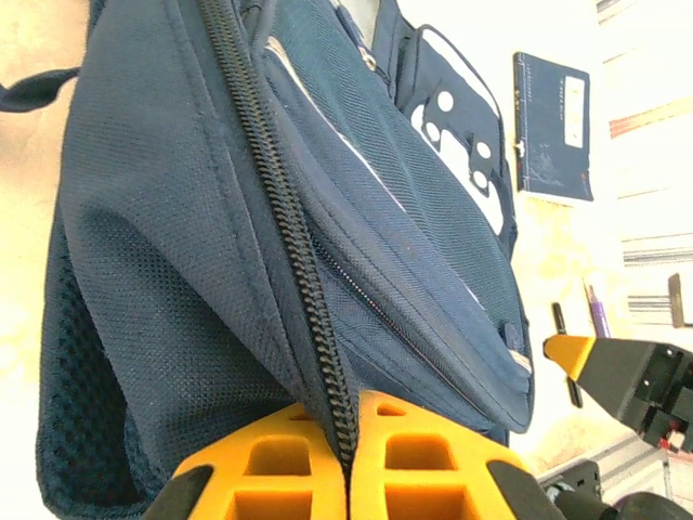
Point (x=204, y=297) nearer to the lens than point (x=53, y=172)? Answer in JSON.
Answer:
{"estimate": true}
Based on this photo, what's the distance between point (x=180, y=358) and point (x=186, y=379), in millimetres? Answer in JSON.
Answer:
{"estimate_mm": 5}
Depth estimate for the main zip at pixel (x=284, y=217), please. I need it in millimetres. Answer in JSON.
Answer:
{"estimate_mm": 73}
Distance from the backpack at pixel (x=196, y=217) to the main zip at pixel (x=284, y=217), in millimetres? Answer in JSON.
Answer:
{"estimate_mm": 17}
How far away does the backpack at pixel (x=196, y=217) sit from the point where this was shot, in millimetres? Answer in JSON.
Answer:
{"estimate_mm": 77}
